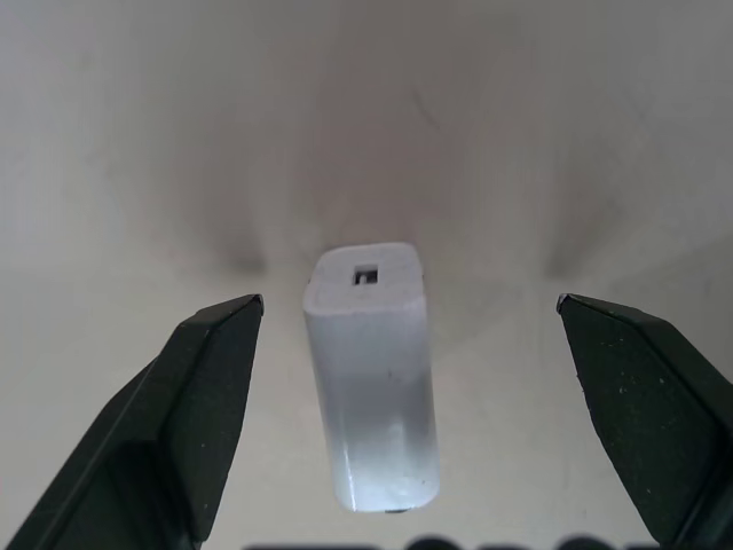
Are the camera and the white charger at <373, 385> separated by more than 7 cm?
yep

If you measured from the camera, would point <430, 238> or point <691, 368> be closer?
point <691, 368>

How far is the white charger at <373, 385> located from point <430, 238> in cm? A rough figure will do. Just the number.
4

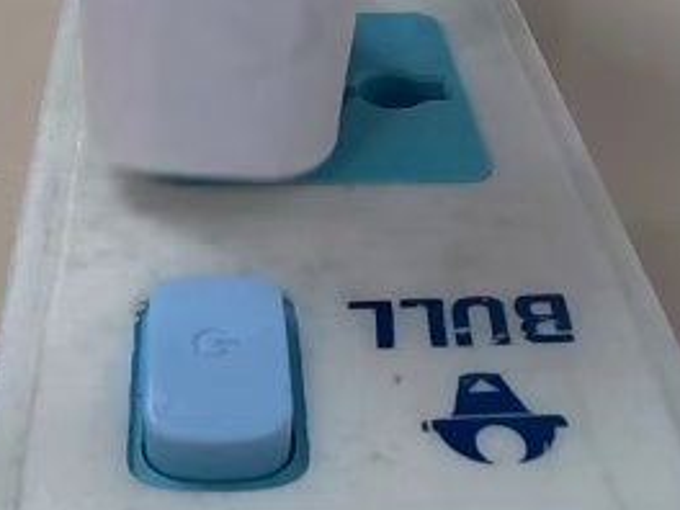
Are the camera and point <490, 454> separated by more than 5.5 cm?
yep

If you measured from the camera, would the power strip at <459, 493> or the blue socket at <408, 106> be closer?
power strip

How far is the blue socket at <408, 106> located from point <444, 258> in cm? A rough figure will do. Just the number.
3

